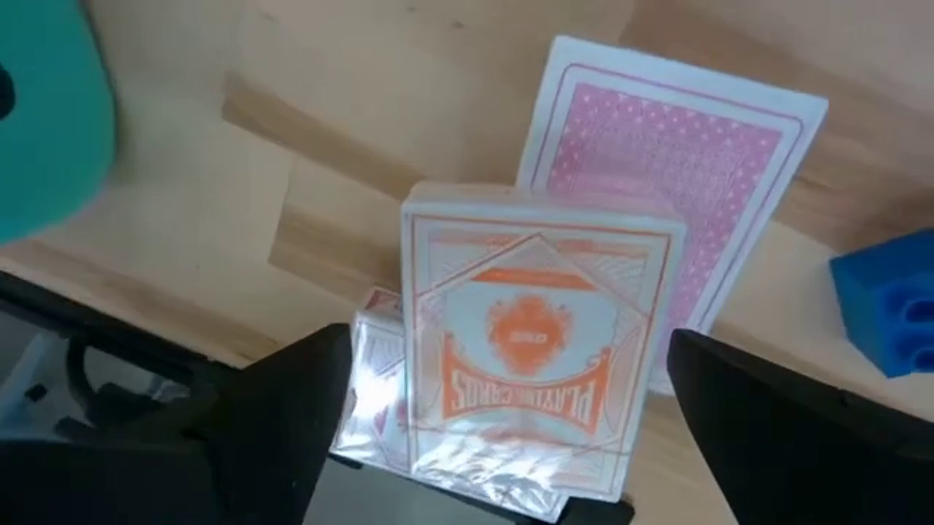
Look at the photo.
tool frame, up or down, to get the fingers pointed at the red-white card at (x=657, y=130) up
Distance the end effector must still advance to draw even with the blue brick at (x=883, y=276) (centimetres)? 2.2 cm
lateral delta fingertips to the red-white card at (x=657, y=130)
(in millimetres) right by 35 mm
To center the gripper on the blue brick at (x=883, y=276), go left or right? right
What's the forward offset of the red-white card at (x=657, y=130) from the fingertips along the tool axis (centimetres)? 2.2 cm
